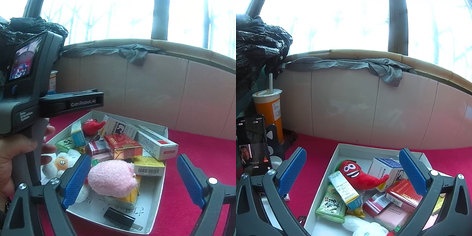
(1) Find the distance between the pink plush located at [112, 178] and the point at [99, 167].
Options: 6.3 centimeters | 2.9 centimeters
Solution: 2.9 centimeters
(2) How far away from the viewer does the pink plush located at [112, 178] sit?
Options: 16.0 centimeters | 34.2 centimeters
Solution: 16.0 centimeters
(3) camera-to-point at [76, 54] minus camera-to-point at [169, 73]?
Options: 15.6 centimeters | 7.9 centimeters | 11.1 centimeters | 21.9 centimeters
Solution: 7.9 centimeters
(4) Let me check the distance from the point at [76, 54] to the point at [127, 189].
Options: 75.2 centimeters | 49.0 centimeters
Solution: 49.0 centimeters
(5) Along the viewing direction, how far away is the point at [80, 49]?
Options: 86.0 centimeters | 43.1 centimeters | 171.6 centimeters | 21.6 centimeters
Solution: 43.1 centimeters
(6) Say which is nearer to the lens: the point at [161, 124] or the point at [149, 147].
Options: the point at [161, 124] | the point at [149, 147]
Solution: the point at [149, 147]
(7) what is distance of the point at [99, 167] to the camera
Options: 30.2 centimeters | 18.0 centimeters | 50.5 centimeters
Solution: 18.0 centimeters
